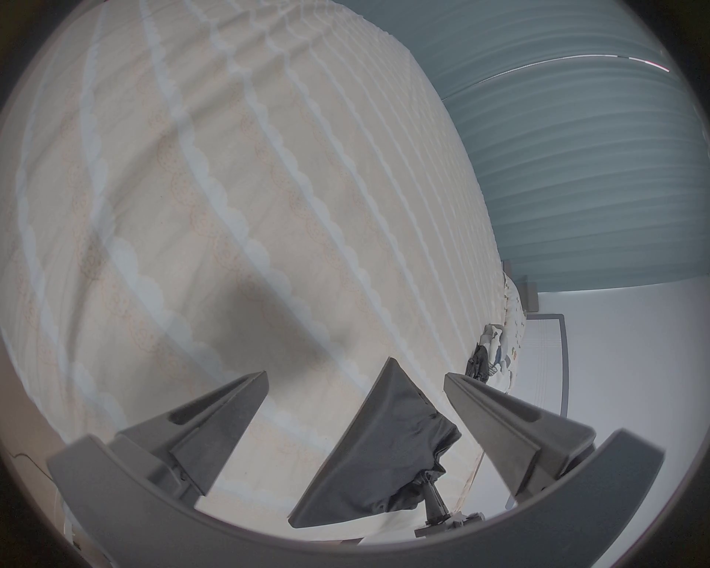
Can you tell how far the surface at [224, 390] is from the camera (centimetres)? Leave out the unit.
6
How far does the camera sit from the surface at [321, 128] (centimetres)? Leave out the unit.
18
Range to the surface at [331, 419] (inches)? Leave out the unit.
7
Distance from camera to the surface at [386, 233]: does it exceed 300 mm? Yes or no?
no
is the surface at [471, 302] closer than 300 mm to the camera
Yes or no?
no
